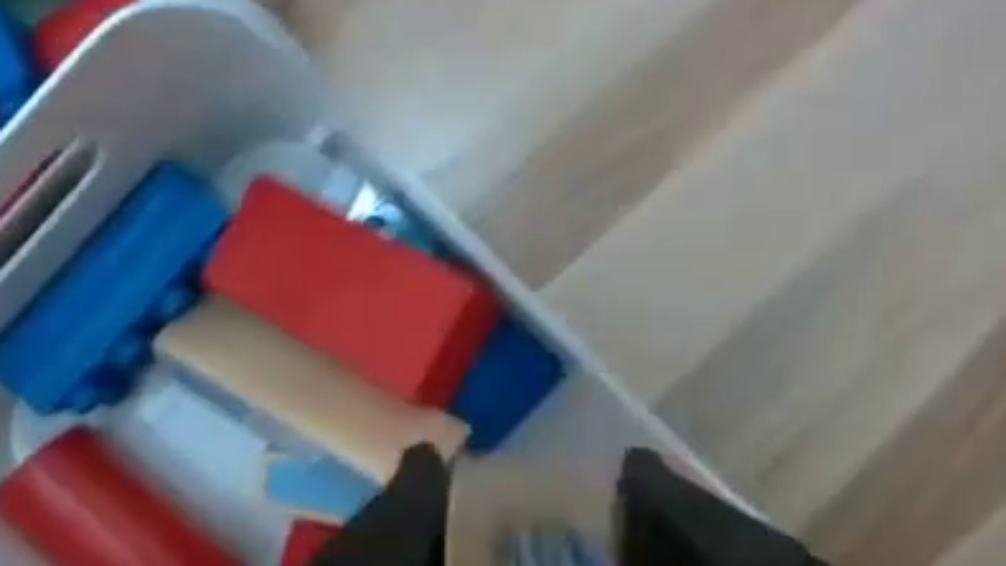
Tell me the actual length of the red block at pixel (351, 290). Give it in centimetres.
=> In real life, the red block at pixel (351, 290) is about 6.3 cm long.
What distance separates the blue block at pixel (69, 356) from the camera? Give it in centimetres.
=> The camera sees the blue block at pixel (69, 356) at a depth of 19.0 cm.
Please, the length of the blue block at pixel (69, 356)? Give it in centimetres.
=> Measured end to end, the blue block at pixel (69, 356) is approximately 6.5 cm.
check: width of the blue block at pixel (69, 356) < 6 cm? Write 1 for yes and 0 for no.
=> 1
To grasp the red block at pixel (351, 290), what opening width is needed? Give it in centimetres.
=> To grasp the red block at pixel (351, 290), the gripper must open about 2.8 cm.
